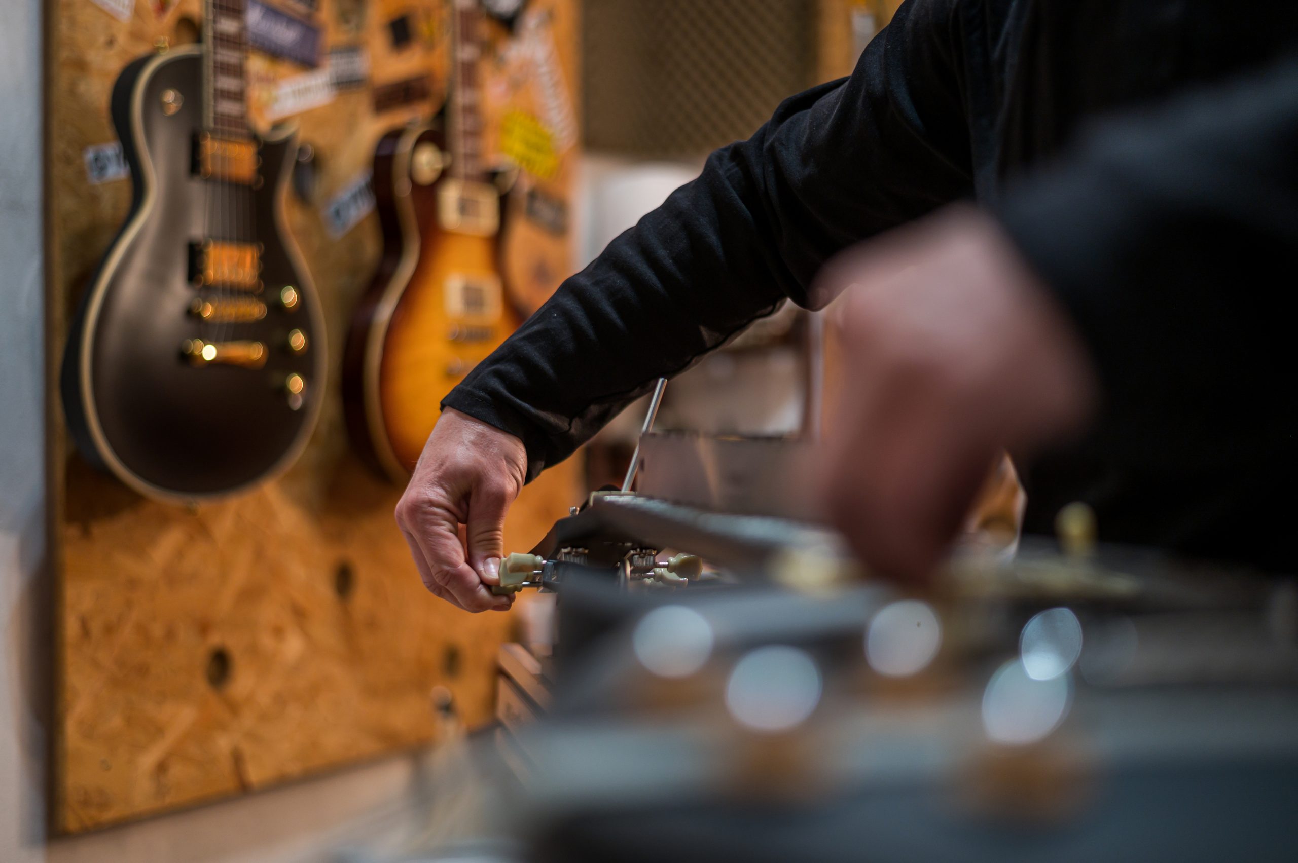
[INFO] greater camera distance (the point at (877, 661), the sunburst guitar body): sunburst guitar body
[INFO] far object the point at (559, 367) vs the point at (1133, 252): point at (559, 367)
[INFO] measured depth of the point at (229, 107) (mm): 1393
